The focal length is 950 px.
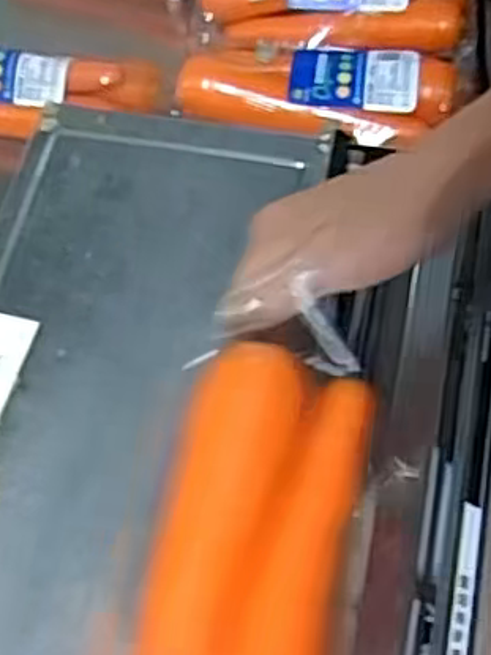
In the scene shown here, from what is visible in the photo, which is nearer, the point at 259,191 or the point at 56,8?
the point at 259,191

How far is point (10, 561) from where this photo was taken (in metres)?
0.450

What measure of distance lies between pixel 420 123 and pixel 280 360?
401mm

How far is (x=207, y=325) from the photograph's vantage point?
0.500 meters

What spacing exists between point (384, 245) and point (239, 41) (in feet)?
1.480

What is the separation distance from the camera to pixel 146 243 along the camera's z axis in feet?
1.712

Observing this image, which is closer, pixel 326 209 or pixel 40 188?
pixel 326 209

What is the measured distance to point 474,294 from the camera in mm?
536

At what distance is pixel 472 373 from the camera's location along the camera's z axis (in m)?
0.526

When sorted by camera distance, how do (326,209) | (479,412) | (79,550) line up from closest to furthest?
(326,209) → (79,550) → (479,412)

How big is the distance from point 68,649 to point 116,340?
0.153m

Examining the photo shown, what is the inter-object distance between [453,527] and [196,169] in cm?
24.2

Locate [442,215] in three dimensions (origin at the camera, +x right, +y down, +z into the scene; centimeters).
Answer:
(8.1, -4.6, 38.6)

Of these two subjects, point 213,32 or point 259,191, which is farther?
point 213,32

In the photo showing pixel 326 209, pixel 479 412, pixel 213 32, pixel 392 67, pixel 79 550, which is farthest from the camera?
pixel 213 32

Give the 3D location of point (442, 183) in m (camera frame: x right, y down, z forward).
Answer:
(0.080, -0.059, 0.383)

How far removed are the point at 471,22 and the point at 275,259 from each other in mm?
464

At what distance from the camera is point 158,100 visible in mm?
756

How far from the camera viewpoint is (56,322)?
506 millimetres

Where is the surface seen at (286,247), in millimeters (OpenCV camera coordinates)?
(17, -33, 391)

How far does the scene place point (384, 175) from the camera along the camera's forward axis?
15.30 inches

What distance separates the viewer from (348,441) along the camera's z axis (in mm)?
375

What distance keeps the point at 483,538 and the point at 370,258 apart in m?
0.189
